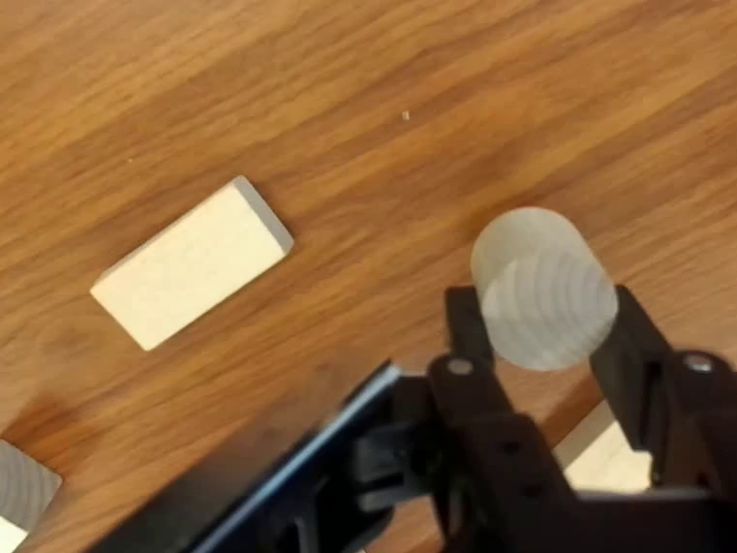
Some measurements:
> How far away from the viewer does the spot at pixel (503,311) sit? Give it in cm. Just the number.
15.5
> Is it the spot at pixel (24,382) or the spot at pixel (567,131) that's closer to the camera?
spot at pixel (567,131)
> Depth reading at the spot at pixel (33,4)? Give it in cm. Just the number.
21.8
> depth from camera for the spot at pixel (204,148)
Give it in cm. Just the number.
23.1
> depth from camera for the spot at pixel (47,259)
Give it in cm. Just the number.
24.8
> At what distance from the camera does the spot at pixel (400,129) appear? Give it in cm. Just the number.
22.4
> The spot at pixel (24,382) from the spot at pixel (567,131), distance? Give it in cm. Just the number.
20.9
